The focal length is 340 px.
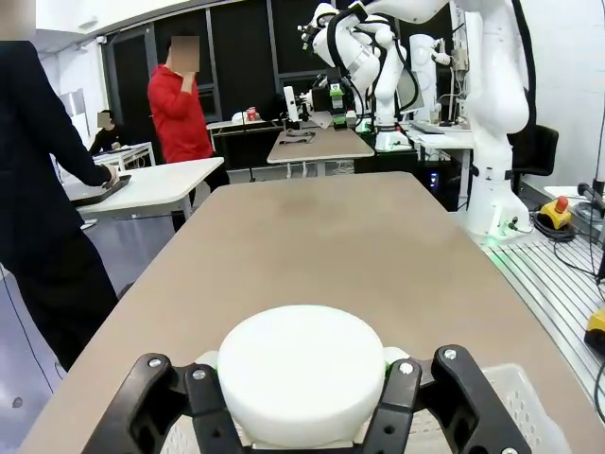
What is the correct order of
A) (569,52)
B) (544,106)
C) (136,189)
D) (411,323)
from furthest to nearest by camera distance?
(544,106)
(569,52)
(136,189)
(411,323)

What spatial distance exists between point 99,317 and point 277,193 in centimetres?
75.0

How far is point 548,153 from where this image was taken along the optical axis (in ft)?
6.72

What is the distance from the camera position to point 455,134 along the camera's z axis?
2.06 meters

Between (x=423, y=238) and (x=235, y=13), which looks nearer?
(x=423, y=238)

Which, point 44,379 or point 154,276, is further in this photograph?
point 44,379

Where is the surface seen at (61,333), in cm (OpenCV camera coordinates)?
(-81.9, 34.3, 93.3)

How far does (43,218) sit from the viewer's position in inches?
31.50

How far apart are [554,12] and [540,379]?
350.5 cm

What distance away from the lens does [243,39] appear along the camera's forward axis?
13.045 ft

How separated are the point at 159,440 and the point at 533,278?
31.68 inches

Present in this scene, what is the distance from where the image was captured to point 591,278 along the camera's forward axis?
0.60 meters

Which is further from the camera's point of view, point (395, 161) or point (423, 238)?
point (395, 161)

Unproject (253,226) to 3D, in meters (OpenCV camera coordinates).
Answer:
(-0.099, -0.014, 0.714)

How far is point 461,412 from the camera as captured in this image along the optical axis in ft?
0.28

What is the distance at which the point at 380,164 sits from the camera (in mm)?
1944

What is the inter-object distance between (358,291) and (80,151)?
36.92 inches

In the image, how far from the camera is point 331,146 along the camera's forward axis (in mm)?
2098

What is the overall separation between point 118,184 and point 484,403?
135.7cm

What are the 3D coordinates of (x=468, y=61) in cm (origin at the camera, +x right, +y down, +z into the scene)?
(232.5, -239.2, 393.6)

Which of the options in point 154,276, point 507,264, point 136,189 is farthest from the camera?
point 136,189

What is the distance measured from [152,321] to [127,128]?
5.07 metres

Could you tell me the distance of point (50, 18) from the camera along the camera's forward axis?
2.94 metres
